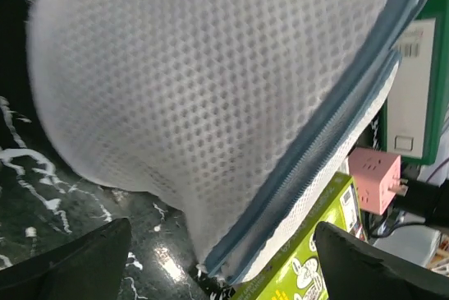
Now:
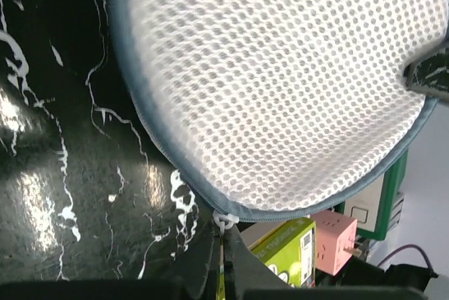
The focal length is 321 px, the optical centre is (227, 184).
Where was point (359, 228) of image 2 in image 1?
[405, 158]
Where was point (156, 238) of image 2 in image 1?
hidden
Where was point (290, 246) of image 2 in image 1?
[330, 209]
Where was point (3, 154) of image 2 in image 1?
[62, 237]
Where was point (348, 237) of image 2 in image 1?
[392, 176]
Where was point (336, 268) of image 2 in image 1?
[382, 208]
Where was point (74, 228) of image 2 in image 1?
[135, 262]
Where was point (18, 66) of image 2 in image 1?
[45, 168]
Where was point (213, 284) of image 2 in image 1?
on the gripper
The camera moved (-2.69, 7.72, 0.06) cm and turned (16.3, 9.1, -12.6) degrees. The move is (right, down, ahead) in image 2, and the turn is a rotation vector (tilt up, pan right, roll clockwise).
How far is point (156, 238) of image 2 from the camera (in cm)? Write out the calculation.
Same point in image 1: hidden, so can't triangulate
Depth by eye ~ 26.4 cm
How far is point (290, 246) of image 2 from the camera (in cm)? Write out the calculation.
Same point in image 1: (330, 209)
Lens distortion: small
Corrected for the turn = (330, 209) rotated by (-16.3, -9.1, 12.6) degrees = (263, 320)
Parallax in y = 320 - 246 = 74 px
Pixels from centre = 320 - 184 = 136 px
Depth = (focal length * move down - pixels from centre * move ahead) / parallax = (321 * 7.72 - 136 * 0.06) / 74 = (2478.12 - 8.16) / 74 = 2469.96 / 74 = 33.4 cm
